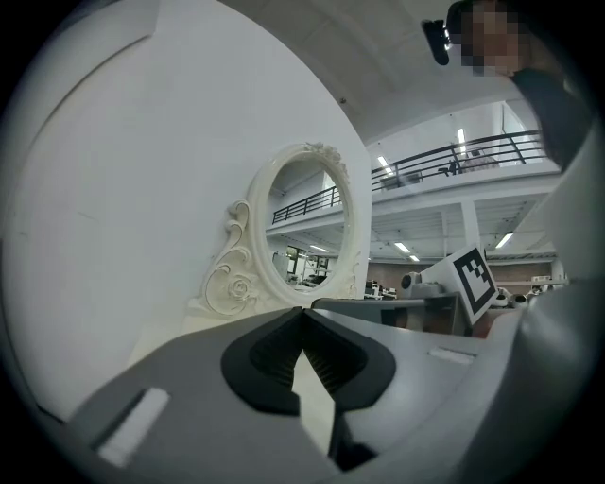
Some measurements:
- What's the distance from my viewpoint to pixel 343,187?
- About 69 centimeters.
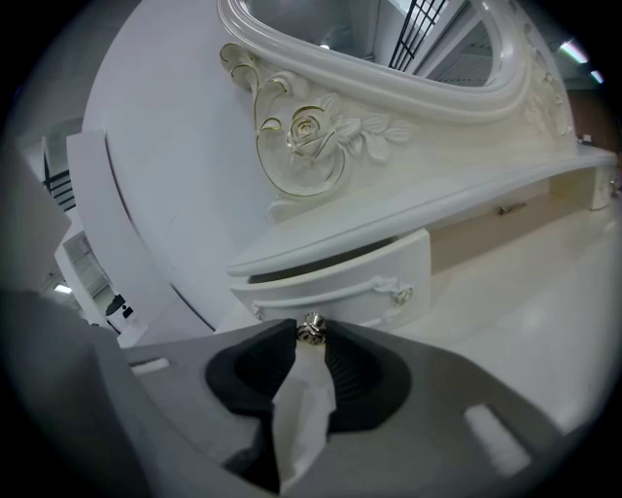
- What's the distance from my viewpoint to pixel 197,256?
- About 41 centimeters.
